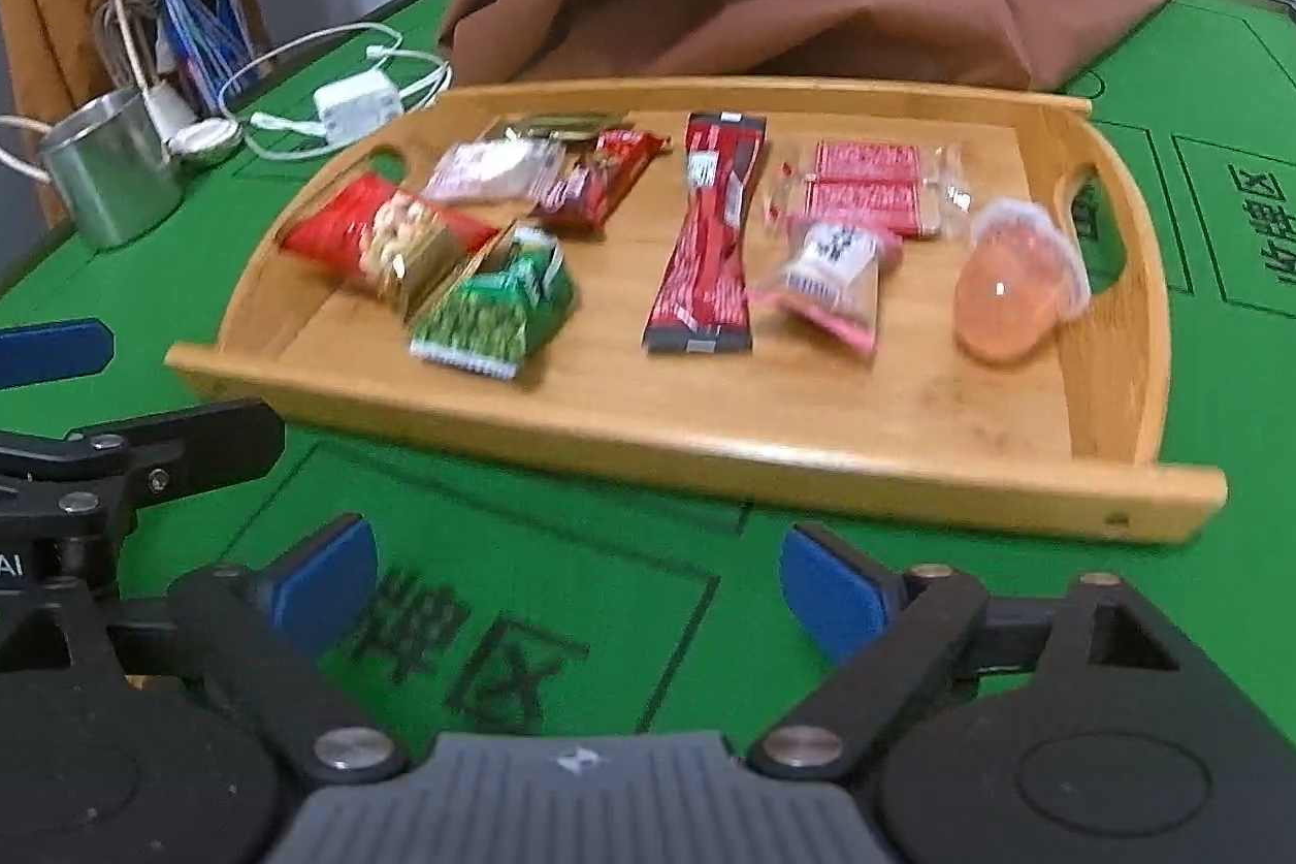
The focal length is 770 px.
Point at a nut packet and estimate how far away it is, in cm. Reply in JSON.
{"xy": [507, 305], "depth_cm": 25.8}
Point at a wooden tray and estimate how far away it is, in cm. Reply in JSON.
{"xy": [982, 435], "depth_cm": 20.7}
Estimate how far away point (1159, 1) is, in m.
0.46
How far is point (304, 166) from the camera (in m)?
0.49
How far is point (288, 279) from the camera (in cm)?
32.4
